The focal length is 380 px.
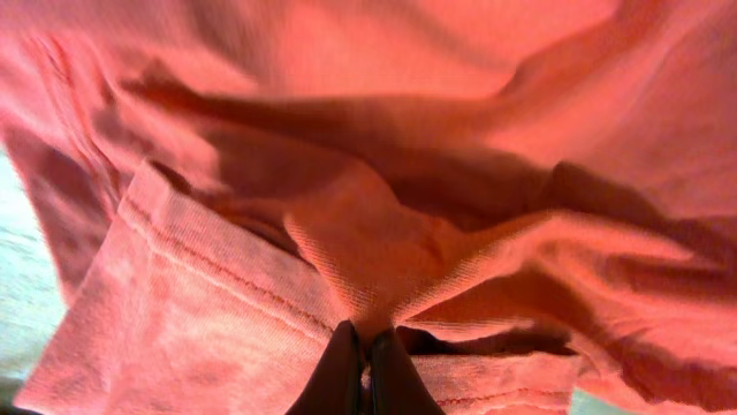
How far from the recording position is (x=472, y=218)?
13.9cm

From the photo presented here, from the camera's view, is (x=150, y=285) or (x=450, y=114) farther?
(x=150, y=285)

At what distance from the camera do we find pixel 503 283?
0.144 m

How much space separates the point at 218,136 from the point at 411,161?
6.7cm

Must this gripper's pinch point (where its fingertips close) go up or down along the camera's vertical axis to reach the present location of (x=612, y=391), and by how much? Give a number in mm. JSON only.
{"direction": "down", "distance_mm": 51}

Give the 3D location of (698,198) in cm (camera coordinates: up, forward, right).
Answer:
(0.3, 13.4, 11.9)

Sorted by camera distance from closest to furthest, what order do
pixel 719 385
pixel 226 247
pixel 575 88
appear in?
pixel 575 88 → pixel 226 247 → pixel 719 385

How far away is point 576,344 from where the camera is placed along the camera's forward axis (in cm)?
15.7

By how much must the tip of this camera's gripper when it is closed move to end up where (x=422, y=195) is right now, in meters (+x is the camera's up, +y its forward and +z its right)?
(0.038, 0.042, 0.020)

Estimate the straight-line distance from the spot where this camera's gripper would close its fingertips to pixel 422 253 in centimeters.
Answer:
4.3

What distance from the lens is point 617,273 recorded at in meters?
0.145

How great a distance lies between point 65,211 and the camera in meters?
0.148

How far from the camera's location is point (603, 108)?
121 mm

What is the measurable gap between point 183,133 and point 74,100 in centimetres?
4.1

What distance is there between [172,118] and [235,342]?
9.0 centimetres

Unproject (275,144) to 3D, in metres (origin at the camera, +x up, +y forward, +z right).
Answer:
(0.022, 0.129, -0.032)

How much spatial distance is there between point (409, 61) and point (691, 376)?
0.632ft

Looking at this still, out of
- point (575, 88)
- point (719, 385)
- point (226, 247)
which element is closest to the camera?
point (575, 88)

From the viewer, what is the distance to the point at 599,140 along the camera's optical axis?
129 millimetres

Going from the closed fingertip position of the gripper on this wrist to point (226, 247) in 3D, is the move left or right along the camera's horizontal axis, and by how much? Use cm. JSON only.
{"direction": "left", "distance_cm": 5.2}

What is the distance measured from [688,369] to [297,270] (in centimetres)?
18.5

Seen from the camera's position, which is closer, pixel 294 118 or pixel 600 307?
pixel 294 118

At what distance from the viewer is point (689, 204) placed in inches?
5.33

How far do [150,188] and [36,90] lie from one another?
0.048 metres

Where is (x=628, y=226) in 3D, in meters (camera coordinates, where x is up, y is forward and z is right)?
(-0.007, 0.137, 0.096)

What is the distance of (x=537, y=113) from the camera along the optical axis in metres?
0.122

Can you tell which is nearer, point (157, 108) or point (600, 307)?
point (157, 108)
